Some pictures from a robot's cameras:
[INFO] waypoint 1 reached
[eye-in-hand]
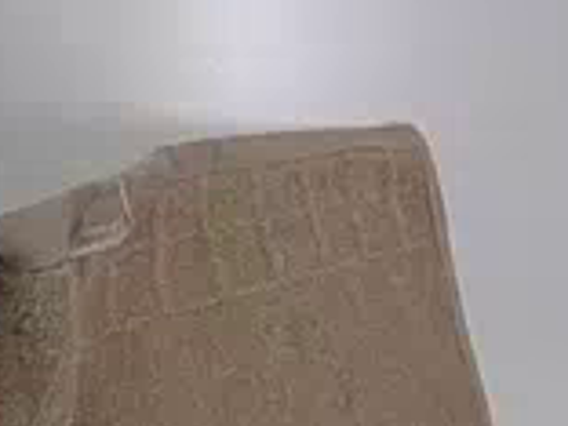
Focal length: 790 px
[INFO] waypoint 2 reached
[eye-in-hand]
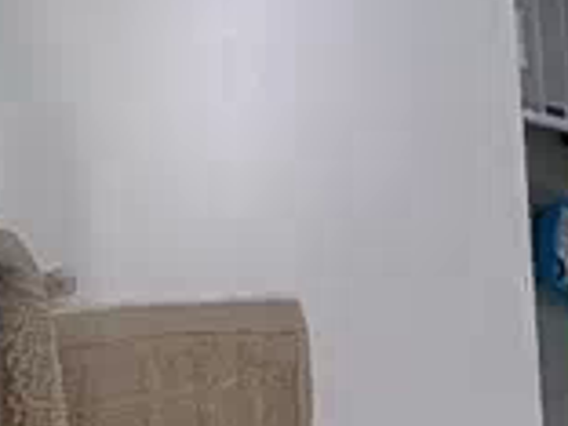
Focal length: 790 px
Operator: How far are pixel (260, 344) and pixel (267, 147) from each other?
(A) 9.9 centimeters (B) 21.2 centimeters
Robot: A
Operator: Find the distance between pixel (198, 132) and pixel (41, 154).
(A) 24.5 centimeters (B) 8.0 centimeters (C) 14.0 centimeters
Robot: B
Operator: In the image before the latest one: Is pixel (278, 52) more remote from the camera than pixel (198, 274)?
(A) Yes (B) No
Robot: A
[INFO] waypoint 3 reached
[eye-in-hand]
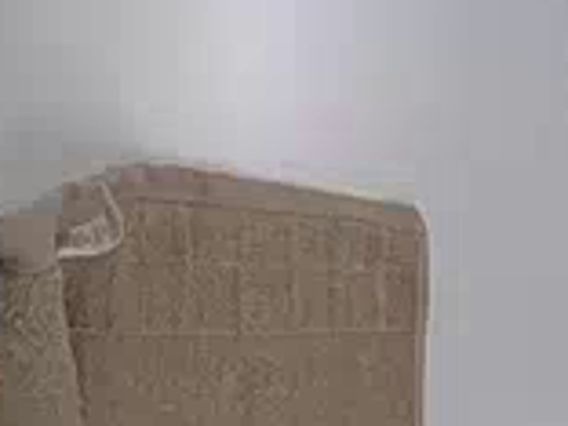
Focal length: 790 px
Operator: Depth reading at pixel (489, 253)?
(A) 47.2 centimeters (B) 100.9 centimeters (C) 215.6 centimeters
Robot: A
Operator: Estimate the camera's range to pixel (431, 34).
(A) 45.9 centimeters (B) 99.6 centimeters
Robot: A
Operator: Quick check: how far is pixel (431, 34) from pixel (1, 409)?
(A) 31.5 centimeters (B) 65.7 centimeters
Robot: A
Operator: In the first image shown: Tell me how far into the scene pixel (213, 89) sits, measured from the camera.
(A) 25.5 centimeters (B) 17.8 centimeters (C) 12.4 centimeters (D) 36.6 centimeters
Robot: D
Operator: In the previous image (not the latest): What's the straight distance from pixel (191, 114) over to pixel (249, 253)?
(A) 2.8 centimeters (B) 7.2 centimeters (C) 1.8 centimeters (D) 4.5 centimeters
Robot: B
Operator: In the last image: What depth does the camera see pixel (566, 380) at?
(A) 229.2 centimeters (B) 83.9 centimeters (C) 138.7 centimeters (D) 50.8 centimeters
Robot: D
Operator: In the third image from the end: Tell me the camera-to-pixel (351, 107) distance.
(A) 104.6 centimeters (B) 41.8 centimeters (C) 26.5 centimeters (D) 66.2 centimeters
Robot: B
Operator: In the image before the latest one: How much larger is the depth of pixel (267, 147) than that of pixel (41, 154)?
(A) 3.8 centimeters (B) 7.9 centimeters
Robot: B
